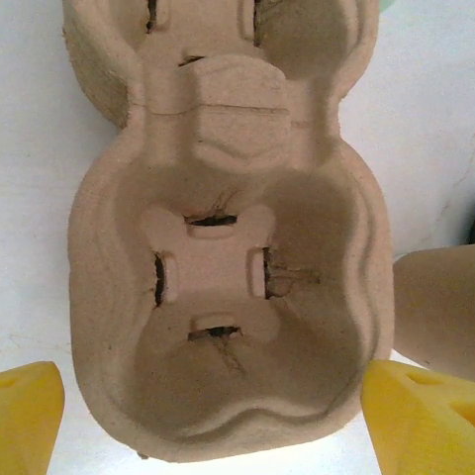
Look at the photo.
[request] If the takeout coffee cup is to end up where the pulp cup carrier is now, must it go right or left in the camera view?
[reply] left
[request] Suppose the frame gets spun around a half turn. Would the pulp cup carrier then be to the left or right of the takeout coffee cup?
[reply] right
